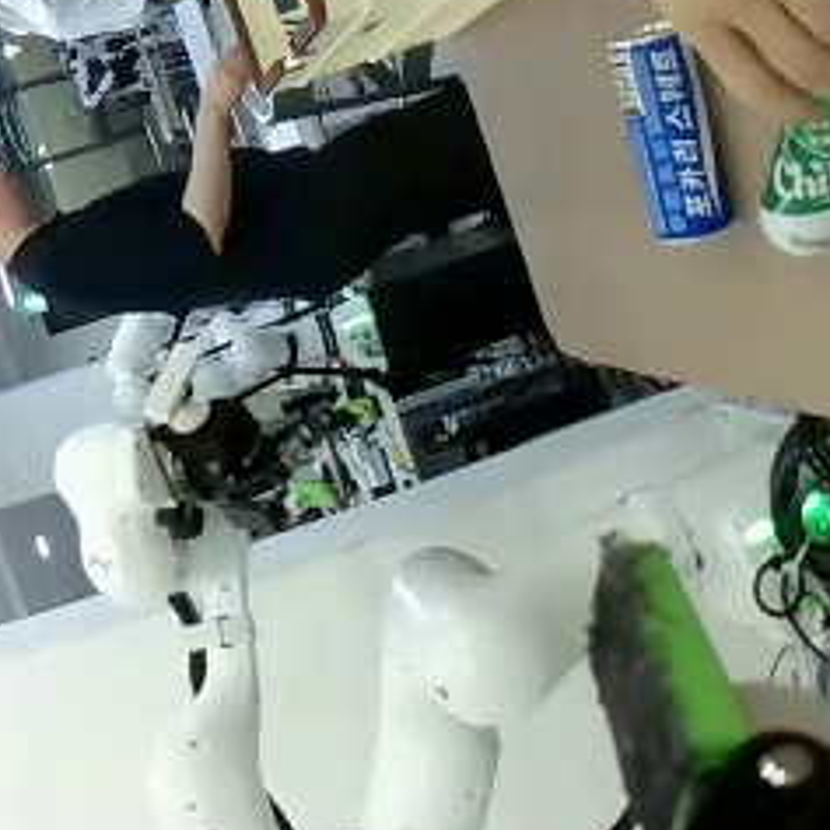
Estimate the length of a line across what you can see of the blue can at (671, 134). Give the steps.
Physical span ≈ 13.2 cm
Edges: (644, 32), (699, 234)
Span in the image = √((699 − 644)² + (234 − 32)²) = 209 px
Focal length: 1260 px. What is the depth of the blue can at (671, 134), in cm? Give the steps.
Distance = focal length × physical span / span in the image = 1260 × 13.2 / 209 = 79.6 cm
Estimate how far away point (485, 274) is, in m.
4.099
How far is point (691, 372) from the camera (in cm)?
93.4
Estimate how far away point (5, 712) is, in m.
1.923
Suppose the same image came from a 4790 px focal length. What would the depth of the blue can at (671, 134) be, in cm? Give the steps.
Distance = focal length × physical span / span in the image = 4790 × 13.2 / 209 = 302.5 cm
